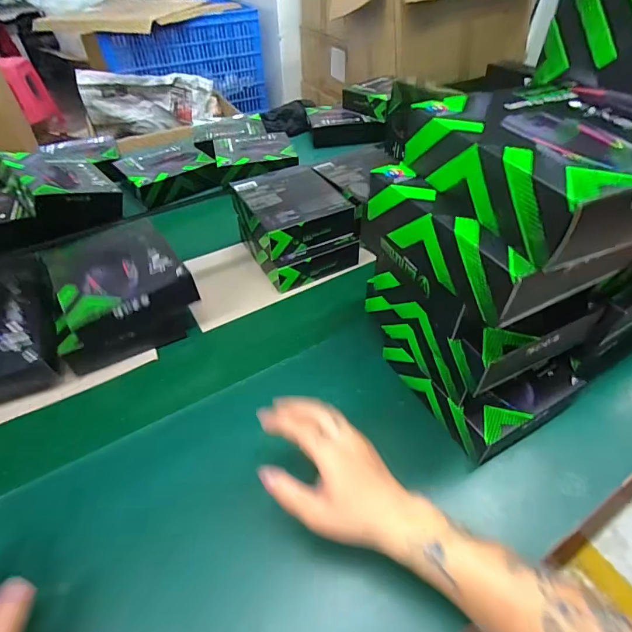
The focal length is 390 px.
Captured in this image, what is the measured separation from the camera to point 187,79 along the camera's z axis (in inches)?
58.88

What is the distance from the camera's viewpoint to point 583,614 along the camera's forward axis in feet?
0.955

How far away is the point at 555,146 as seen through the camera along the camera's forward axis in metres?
0.279

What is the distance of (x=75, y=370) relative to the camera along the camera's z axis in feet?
1.752

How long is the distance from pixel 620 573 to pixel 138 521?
1.214 metres

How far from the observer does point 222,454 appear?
1.636 feet

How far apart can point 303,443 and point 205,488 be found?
212 mm

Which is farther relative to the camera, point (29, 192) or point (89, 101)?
point (89, 101)

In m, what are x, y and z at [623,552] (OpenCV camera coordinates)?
(0.807, 0.621, 1.023)

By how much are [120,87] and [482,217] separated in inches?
62.91

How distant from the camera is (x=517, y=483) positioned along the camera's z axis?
978 mm

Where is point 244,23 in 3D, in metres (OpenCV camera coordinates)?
(-0.283, -1.158, 1.541)

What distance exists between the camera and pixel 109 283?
513 mm

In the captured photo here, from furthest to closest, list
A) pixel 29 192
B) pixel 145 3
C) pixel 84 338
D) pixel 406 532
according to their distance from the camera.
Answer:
pixel 145 3 > pixel 29 192 > pixel 84 338 > pixel 406 532

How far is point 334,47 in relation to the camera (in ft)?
4.959

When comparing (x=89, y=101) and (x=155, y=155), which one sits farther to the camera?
(x=89, y=101)

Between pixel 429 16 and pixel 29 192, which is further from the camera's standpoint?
pixel 429 16

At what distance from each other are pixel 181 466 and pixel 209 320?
23.3 cm

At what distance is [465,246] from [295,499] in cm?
25.3

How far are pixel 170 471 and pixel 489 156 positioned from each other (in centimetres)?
45.5

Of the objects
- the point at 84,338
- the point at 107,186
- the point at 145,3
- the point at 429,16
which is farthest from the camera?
the point at 145,3

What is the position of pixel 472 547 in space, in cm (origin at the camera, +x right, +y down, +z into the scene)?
(12.9, 19.0, 32.0)

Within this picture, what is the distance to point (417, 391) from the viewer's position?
505 millimetres
